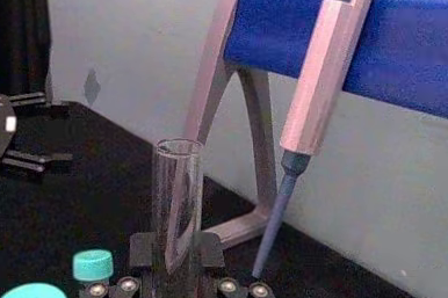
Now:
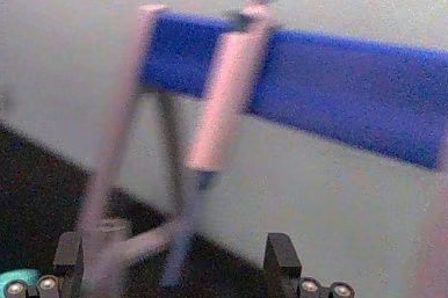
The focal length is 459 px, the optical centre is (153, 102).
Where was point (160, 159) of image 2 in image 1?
[246, 143]
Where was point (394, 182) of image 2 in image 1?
out of view
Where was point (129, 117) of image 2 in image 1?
[212, 97]
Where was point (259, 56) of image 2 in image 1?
[358, 25]
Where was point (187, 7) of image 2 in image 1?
out of view
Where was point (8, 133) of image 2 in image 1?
[94, 117]
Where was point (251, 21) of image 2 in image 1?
out of view
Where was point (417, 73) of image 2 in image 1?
out of view
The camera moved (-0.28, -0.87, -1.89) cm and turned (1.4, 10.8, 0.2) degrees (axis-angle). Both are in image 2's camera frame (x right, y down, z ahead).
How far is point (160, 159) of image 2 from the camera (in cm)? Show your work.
In image 1: (246, 143)
Lens distortion: small
With the camera's turn undone = (246, 143) rotated by (-1.4, -10.8, -0.2) degrees = (159, 153)
Parallax in y = 153 - 159 = -6 px, too small to triangulate
Depth ≈ 59.7 cm
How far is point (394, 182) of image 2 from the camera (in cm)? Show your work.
In image 1: out of view, so can't triangulate
Depth ≈ 39.3 cm
